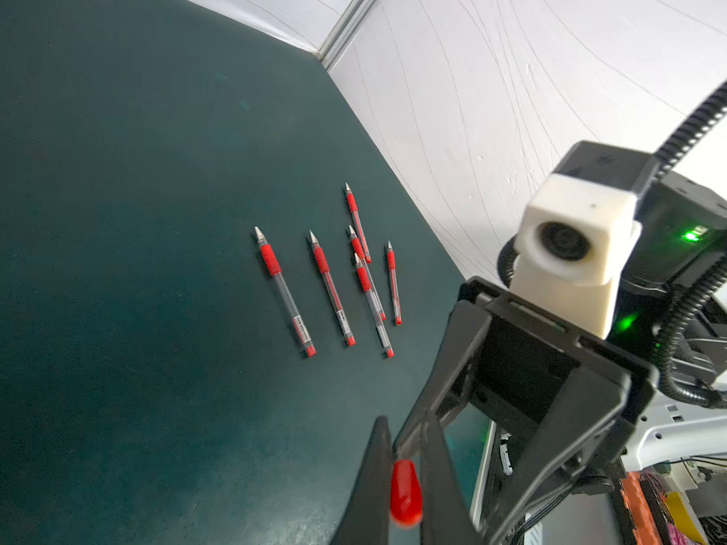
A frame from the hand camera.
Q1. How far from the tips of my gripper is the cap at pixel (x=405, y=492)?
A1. 1.6 cm

